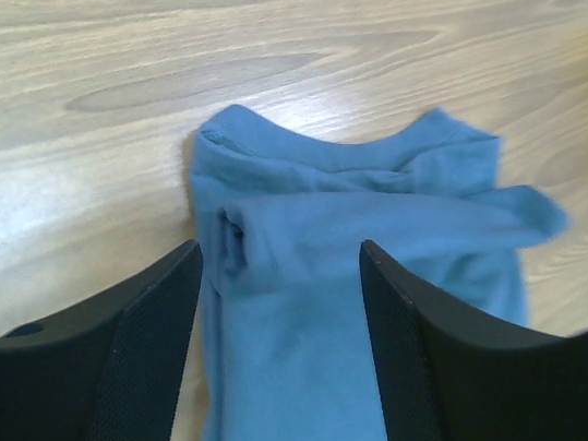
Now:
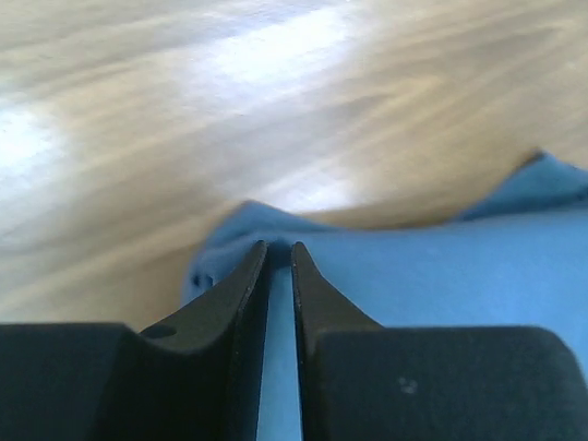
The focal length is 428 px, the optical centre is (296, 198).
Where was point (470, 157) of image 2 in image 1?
[383, 103]
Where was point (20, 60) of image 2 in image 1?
[105, 3]
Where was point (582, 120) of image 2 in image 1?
[465, 92]
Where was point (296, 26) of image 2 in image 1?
[261, 6]
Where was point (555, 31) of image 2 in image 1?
[436, 31]
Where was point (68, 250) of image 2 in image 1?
[118, 113]
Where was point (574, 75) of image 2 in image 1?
[454, 62]
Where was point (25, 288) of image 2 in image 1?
[91, 132]
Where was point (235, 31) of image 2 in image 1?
[225, 4]
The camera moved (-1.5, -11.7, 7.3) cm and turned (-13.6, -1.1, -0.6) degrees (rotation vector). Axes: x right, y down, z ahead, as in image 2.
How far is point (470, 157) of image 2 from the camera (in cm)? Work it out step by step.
Match in image 1: (383, 103)
Lens distortion: small
Without the rotation = (383, 103) rotated by (13.6, 1.1, 0.6) degrees = (401, -11)
Disparity in y = -11 − 157 = -168 px
Pixels from centre = -11 − 198 = -209 px
Depth = (focal length × move down − pixels from centre × move ahead) / disparity = (428 × (-11.7) − (-209) × 7.3) / (-168) = (-5007.6 − (-1525.7)) / (-168) = -3481.9 / (-168) = 20.7 cm
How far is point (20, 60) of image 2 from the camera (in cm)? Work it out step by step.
Match in image 1: (105, 3)
Lens distortion: small
Without the rotation = (105, 3) rotated by (13.6, 1.1, 0.6) degrees = (89, -137)
Disparity in y = -137 − 60 = -197 px
Pixels from centre = -137 − 198 = -335 px
Depth = (focal length × move down − pixels from centre × move ahead) / disparity = (428 × (-11.7) − (-335) × 7.3) / (-197) = (-5007.6 − (-2445.5)) / (-197) = -2562.1 / (-197) = 13.0 cm
